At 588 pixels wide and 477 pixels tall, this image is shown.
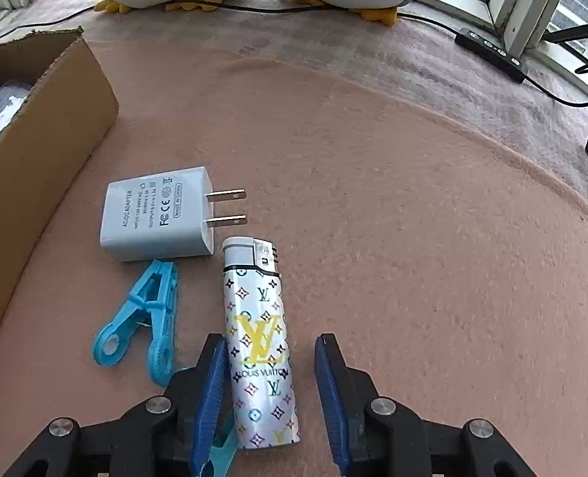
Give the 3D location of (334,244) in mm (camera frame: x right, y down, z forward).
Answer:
(18, 3, 148)

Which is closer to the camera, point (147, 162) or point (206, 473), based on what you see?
point (206, 473)

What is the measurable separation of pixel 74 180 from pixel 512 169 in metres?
0.264

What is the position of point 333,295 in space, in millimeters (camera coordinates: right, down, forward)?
(17, 24, 139)

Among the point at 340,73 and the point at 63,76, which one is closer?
the point at 63,76

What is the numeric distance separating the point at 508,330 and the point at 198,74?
235 mm

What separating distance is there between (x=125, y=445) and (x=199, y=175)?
0.107 metres

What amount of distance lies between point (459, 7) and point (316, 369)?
34.5 centimetres

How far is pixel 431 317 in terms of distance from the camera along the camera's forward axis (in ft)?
0.444

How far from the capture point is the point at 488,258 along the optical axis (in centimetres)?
14.7

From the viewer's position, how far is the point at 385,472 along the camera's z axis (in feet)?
0.183

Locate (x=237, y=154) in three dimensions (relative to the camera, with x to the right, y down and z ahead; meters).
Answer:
(-0.029, -0.044, 0.166)

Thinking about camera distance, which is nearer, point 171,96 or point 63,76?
point 63,76

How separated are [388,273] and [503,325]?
0.217 feet

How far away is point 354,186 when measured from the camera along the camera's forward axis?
0.525 ft

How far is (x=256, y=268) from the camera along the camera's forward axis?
0.124 meters

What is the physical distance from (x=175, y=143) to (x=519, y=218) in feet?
0.652

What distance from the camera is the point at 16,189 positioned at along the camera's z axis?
0.114 meters

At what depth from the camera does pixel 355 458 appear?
0.061 m

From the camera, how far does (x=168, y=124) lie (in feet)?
0.575

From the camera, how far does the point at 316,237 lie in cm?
14.9

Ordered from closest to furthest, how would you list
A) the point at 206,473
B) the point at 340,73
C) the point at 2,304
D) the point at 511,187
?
the point at 206,473, the point at 2,304, the point at 511,187, the point at 340,73

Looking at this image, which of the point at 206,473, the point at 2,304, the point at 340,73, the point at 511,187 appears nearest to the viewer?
the point at 206,473
